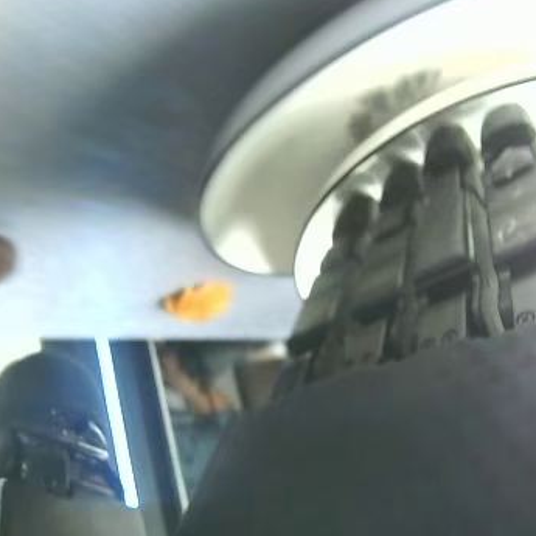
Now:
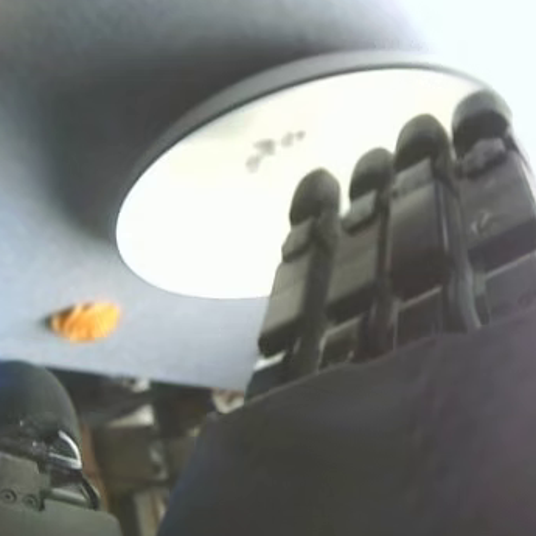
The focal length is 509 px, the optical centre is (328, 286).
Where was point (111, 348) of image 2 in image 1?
[229, 318]
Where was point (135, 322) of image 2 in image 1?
[249, 294]
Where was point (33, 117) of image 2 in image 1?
[87, 107]
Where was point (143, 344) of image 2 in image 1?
[260, 312]
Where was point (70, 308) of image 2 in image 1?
[180, 290]
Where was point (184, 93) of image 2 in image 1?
[261, 49]
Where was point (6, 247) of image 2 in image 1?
[101, 244]
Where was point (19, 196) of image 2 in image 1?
[98, 194]
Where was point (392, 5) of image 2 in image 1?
out of view
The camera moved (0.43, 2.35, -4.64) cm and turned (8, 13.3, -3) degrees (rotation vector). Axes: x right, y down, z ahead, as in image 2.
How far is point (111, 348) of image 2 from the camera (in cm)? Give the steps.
Same point in image 1: (229, 318)
Lens distortion: small
With the camera's turn undone = (229, 318) rotated by (-8, -13.3, 3) degrees = (91, 387)
Parallax in y = 387 − 348 = 39 px
Pixels from centre = 387 − 286 = 101 px
Depth = (focal length × move down − pixels from centre × move ahead) ÷ parallax = (509 × 2.35 − 101 × (-4.64)) ÷ 39 = (1196.15 − (-468.64)) ÷ 39 = 1664.79 ÷ 39 = 42.7 cm
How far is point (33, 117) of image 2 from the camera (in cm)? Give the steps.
Same point in image 1: (87, 107)
Lens distortion: small
With the camera's turn undone = (87, 107) rotated by (-8, -13.3, 3) degrees = (-54, 147)
Parallax in x = -54 − 33 = -87 px
Pixels from centre = -54 − 328 = -382 px
Depth = (focal length × move right − pixels from centre × move ahead) ÷ parallax = (509 × 0.43 − (-382) × (-4.64)) ÷ (-87) = (218.87 − 1772.48) ÷ (-87) = -1553.61 ÷ (-87) = 17.9 cm
